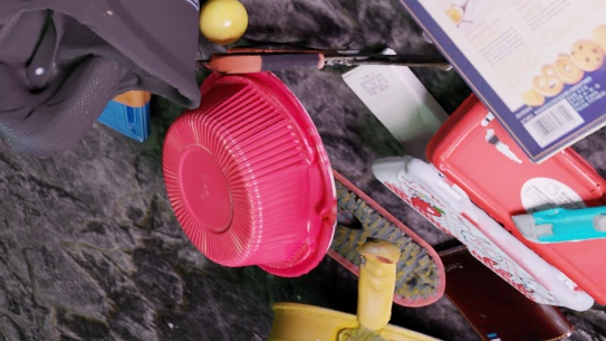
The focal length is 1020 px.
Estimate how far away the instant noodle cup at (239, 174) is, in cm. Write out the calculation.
Edge pixels: (267, 72), (267, 272)
Physical size across the line of sight ≈ 16.9 cm
Size in the image = 272 - 72 = 200 px
Depth = focal length · physical size / size in the image = 1020 · 16.9 / 200 = 86.2 cm
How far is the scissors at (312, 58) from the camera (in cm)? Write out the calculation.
Edge pixels: (201, 60), (446, 60)
Physical size across the line of sight ≈ 18.4 cm
Size in the image = 446 - 201 = 245 px
Depth = focal length · physical size / size in the image = 1020 · 18.4 / 245 = 76.6 cm
